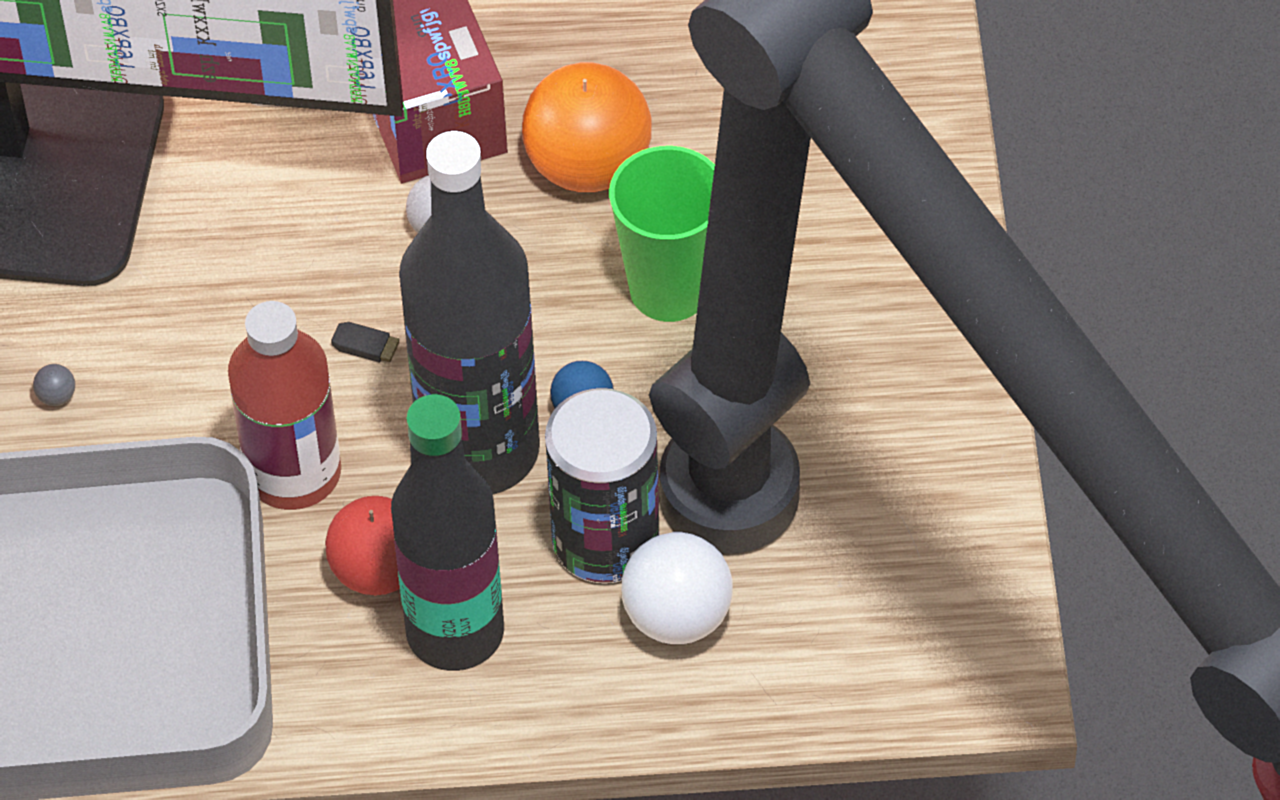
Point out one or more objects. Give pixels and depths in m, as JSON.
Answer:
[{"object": "bottle", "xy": [472, 318], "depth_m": 2.552}]

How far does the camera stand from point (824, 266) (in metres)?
2.80

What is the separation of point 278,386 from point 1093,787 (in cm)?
125.0

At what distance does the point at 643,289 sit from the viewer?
275.1 centimetres

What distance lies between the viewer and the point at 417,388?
2.64 m

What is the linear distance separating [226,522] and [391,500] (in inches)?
7.48

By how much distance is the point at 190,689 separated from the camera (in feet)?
8.63

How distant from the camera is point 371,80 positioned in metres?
2.72

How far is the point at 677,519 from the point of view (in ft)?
8.77

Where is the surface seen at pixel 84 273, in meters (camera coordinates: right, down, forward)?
(-0.354, -0.081, 2.795)

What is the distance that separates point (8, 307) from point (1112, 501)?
0.84 metres

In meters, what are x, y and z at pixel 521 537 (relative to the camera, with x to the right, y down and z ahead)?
(-0.073, 0.084, 2.691)

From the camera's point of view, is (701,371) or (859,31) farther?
(701,371)

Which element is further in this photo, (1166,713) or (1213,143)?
(1213,143)

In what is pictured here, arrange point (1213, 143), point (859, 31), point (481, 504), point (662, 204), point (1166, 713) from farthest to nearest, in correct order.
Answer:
point (1213, 143)
point (1166, 713)
point (662, 204)
point (481, 504)
point (859, 31)

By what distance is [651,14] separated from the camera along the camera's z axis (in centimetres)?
291.7

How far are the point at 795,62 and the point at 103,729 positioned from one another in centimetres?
65.8

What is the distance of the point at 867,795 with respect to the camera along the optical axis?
3656 mm
